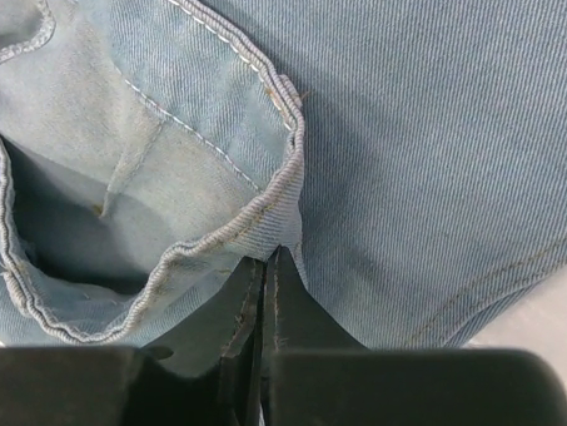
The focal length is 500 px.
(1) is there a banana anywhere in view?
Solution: no, there's no banana in view.
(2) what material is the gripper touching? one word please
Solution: denim
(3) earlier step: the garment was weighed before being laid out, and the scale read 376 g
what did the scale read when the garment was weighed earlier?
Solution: the scale read 376 g.
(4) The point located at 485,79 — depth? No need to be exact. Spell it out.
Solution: fifteen centimetres
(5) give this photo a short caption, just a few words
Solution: gripper pinching light blue denim
